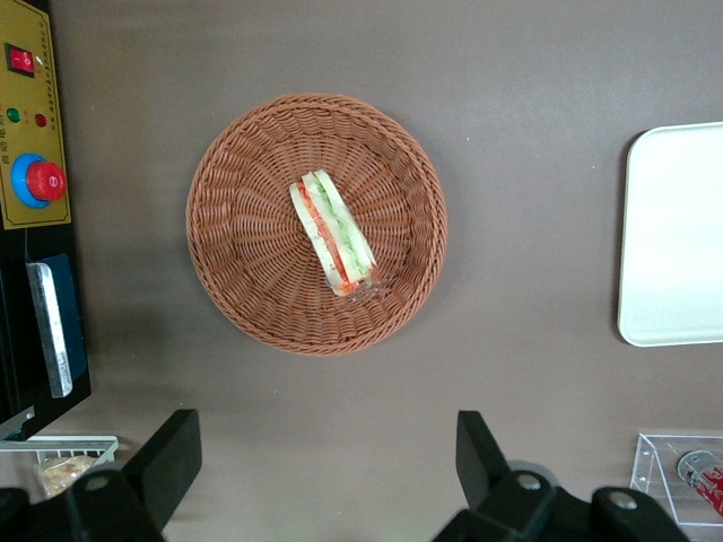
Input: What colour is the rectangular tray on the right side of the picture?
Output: The tray is white.
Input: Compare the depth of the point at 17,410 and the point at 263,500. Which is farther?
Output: the point at 263,500
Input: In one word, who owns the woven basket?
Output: Unknown
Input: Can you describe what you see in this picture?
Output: A wrapped sandwich sits in a round woven basket on a grey surface, with a white tray and a can in a clear container to the right, a black machine with a yellow control panel to the left, and black gripper parts along the bottom edge.
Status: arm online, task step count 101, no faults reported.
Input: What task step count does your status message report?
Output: The status message reports a task step count of 101.
